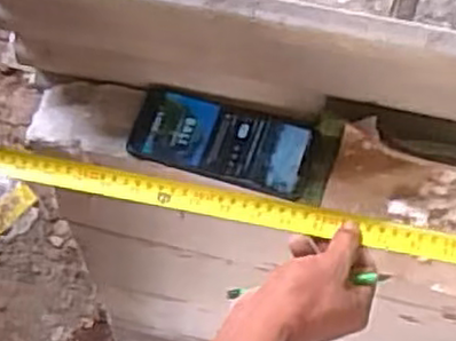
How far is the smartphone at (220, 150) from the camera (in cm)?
71.0
